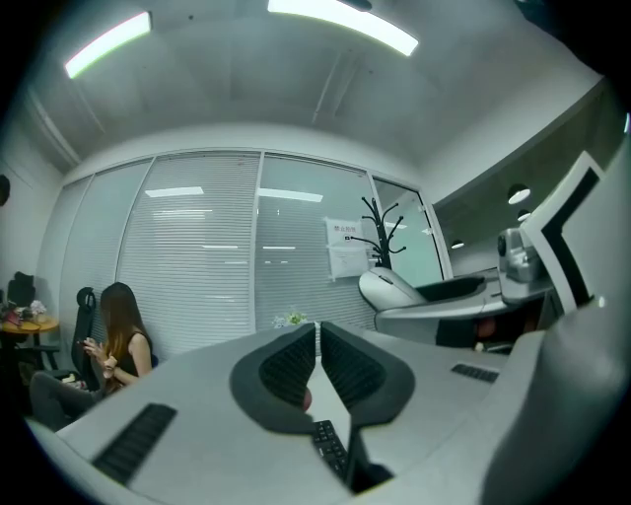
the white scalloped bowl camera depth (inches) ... Not in frame
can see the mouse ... Yes
